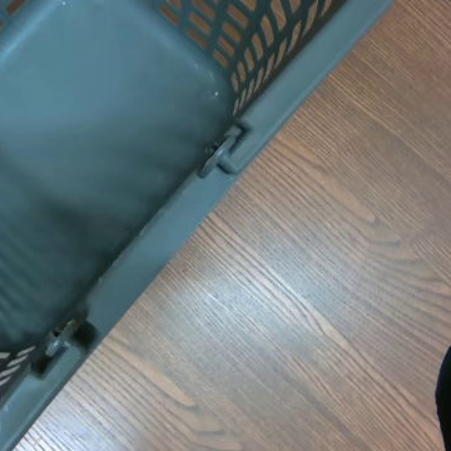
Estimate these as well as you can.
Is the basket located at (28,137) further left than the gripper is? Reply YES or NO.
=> YES.
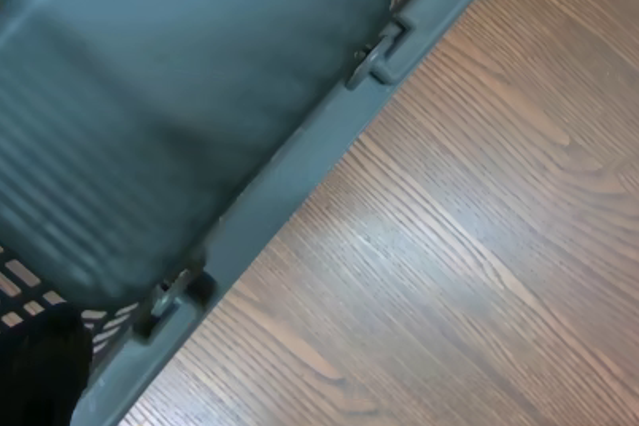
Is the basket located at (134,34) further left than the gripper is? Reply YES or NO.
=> YES.
